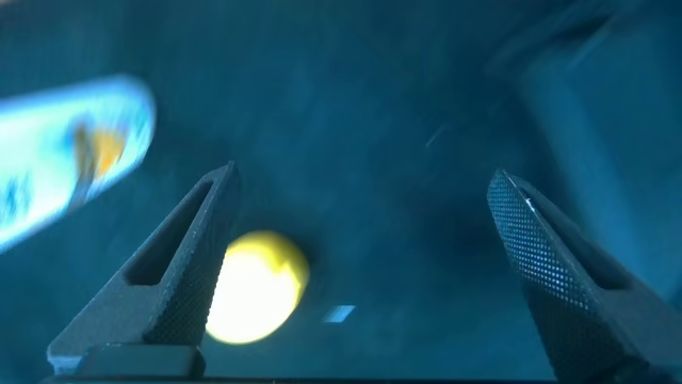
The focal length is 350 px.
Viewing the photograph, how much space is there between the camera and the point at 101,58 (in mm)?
211

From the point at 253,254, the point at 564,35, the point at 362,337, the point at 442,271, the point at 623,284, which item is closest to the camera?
the point at 623,284

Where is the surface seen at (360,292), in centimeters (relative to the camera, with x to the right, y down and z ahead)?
(1.7, 7.5, 26.7)

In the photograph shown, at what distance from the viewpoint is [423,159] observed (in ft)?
0.699

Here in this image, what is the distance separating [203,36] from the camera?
0.646 ft

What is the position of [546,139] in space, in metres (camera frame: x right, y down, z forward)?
(0.119, -0.033, 0.198)

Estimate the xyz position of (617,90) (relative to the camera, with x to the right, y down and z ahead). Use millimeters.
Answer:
(148, -56, 181)

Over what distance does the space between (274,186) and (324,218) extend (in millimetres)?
41

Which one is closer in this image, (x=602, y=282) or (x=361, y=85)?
(x=602, y=282)

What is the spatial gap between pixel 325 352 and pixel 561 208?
21.7 centimetres

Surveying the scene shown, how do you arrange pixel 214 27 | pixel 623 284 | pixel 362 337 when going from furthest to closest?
pixel 362 337 > pixel 214 27 > pixel 623 284

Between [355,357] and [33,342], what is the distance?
350mm

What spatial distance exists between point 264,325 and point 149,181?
5.19 inches

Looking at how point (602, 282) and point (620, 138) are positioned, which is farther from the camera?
point (620, 138)

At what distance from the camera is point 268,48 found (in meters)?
0.195

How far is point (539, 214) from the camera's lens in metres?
0.098

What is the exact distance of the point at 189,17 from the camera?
0.634ft

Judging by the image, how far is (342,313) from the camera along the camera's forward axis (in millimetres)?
278

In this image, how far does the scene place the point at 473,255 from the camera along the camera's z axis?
0.239 m

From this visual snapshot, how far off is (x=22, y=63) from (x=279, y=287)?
0.725 ft

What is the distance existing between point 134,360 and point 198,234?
0.117 feet

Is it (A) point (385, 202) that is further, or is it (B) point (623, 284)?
(A) point (385, 202)

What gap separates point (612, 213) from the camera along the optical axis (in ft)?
0.693
